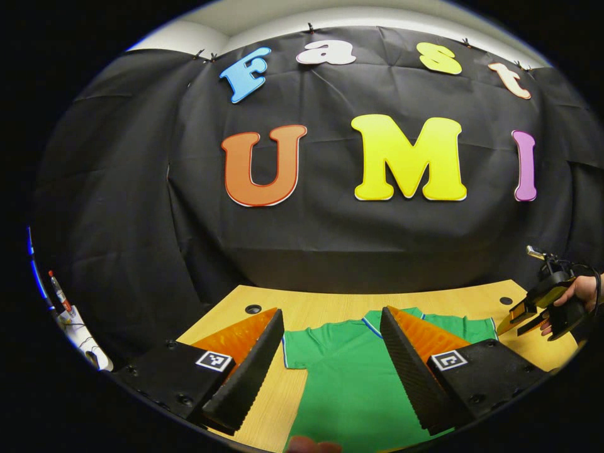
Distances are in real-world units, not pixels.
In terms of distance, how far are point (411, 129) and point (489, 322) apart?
2.162 ft

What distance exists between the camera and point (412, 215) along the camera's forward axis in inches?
19.69

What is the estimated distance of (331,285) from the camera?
625mm

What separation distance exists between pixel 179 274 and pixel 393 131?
0.912m

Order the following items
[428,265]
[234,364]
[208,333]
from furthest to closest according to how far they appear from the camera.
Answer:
[428,265]
[208,333]
[234,364]

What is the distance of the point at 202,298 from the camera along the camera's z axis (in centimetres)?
73.2

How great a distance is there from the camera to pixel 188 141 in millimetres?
608

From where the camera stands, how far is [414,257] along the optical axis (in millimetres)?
525

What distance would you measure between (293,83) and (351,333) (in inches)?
34.68

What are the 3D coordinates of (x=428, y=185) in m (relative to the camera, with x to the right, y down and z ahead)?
(0.346, -0.135, 0.470)

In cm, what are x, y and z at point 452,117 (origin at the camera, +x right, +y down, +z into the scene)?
(44.5, -39.9, 40.8)

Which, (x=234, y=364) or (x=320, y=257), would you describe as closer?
(x=234, y=364)

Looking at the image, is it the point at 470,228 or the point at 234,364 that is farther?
the point at 470,228

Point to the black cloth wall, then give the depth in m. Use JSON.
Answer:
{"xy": [338, 239], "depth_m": 0.576}

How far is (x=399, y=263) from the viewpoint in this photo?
544 millimetres

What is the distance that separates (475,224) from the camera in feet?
1.403

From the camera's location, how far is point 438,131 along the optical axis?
427 mm

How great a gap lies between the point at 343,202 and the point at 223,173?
0.426 m
